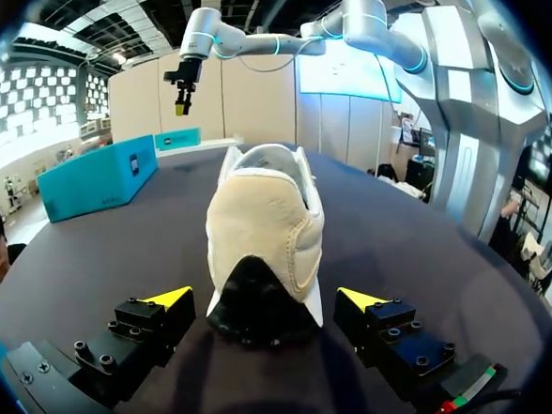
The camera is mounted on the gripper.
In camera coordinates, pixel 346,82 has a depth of 1.58m.
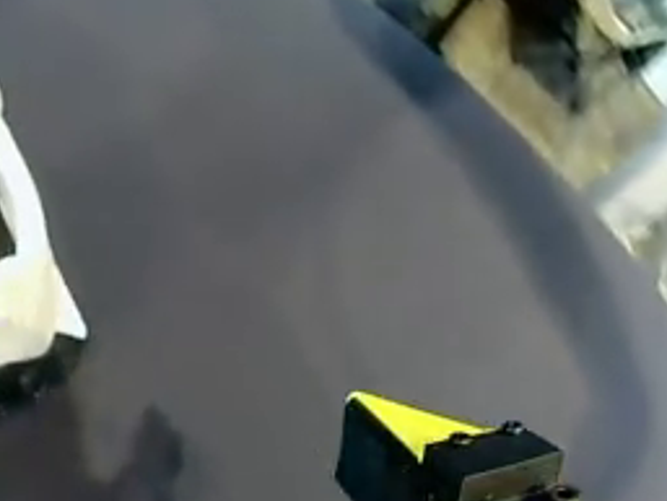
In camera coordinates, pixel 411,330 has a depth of 0.36m.
